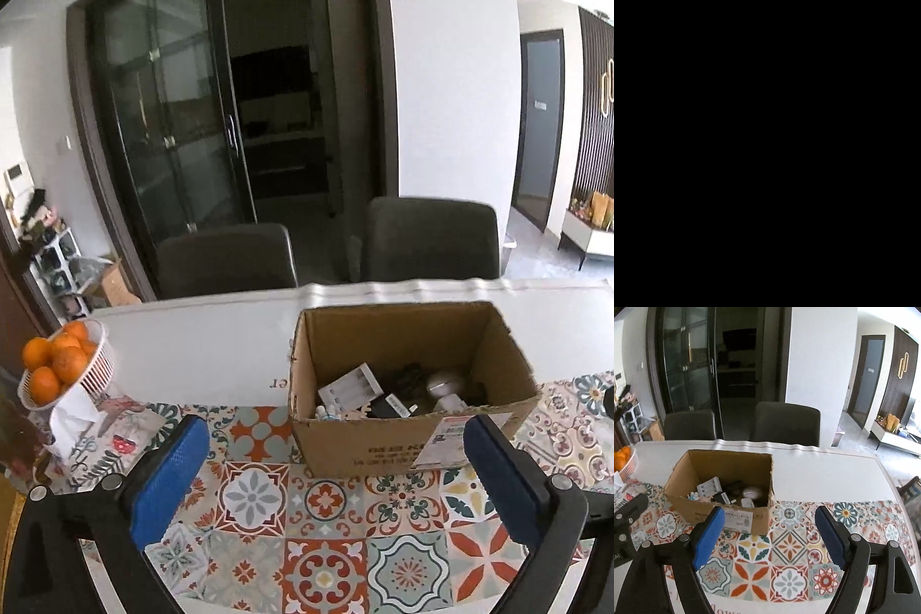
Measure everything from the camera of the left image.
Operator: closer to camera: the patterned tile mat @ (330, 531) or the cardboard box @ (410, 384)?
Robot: The patterned tile mat
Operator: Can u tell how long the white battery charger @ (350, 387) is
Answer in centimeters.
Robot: 7.5 cm
